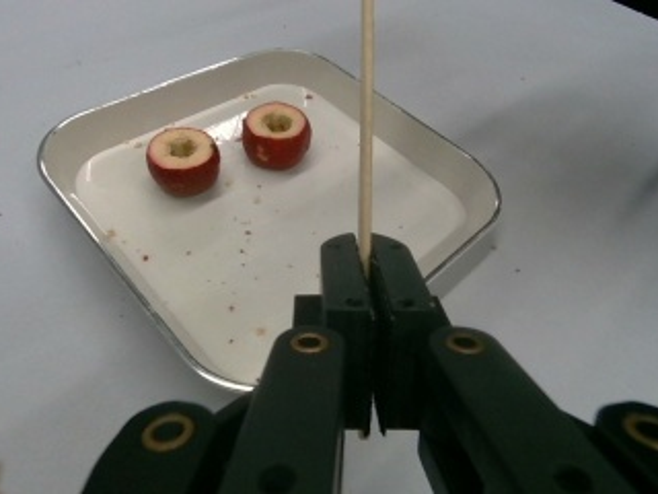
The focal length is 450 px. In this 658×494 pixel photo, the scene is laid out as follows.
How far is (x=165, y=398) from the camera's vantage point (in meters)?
0.14

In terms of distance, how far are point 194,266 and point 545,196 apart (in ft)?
0.57

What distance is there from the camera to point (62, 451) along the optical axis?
0.12m

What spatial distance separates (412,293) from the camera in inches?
3.09

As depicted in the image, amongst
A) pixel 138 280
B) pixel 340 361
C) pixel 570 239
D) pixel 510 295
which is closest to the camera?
pixel 340 361

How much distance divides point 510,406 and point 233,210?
14.8 centimetres

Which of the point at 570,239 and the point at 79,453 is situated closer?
the point at 79,453

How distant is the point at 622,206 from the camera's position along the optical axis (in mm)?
229

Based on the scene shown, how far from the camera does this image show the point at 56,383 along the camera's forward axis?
0.444 feet

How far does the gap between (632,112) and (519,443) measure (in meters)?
0.31

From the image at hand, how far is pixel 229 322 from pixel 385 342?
0.295ft

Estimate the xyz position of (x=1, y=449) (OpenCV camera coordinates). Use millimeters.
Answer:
(-93, 57, 122)

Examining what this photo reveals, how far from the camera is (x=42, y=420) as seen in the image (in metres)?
0.13

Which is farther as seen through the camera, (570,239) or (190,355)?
(570,239)

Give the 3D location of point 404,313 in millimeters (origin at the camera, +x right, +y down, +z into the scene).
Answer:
(12, 11, 73)

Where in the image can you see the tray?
(136, 278)

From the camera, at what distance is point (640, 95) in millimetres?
302

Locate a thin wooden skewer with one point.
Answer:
(367, 124)

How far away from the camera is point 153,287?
6.22 inches
